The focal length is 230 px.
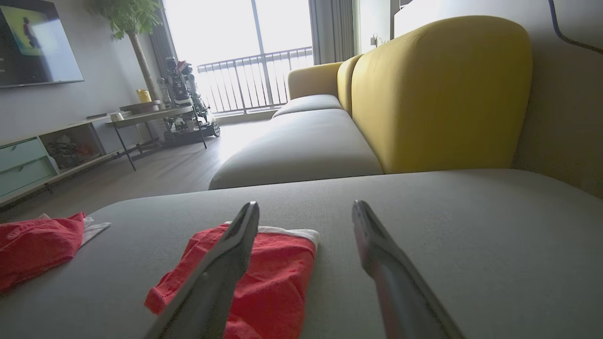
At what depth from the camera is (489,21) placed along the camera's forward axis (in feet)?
1.57

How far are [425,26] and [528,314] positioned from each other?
576mm

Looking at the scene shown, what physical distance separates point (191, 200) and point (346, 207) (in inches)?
13.06

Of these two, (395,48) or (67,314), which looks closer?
(67,314)

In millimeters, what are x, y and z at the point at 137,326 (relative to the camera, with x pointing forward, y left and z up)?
(241, 176, -171)

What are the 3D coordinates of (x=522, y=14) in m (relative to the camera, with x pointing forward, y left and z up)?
(0.509, -0.513, 0.357)

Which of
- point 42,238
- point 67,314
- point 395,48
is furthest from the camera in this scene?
point 395,48

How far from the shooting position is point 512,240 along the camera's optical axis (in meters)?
0.28

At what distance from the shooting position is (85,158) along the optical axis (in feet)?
6.84

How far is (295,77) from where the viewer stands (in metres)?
2.66

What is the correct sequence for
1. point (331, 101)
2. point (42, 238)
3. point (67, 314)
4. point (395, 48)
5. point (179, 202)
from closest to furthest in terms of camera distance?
point (67, 314), point (42, 238), point (179, 202), point (395, 48), point (331, 101)

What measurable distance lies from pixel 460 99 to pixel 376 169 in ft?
0.89

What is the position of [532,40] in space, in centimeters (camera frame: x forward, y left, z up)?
(48.7, -51.0, 28.2)

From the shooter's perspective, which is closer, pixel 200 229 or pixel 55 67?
pixel 200 229

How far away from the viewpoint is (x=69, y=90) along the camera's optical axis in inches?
84.97

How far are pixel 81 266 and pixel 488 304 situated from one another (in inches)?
21.21

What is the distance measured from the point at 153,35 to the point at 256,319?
418.2 cm

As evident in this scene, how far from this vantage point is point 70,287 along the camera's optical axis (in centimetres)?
30.8

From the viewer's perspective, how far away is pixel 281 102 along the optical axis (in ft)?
12.05

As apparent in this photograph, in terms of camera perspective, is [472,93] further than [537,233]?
Yes

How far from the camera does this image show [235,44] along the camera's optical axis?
3417mm

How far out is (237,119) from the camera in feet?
11.97

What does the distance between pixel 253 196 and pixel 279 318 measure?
0.991 ft
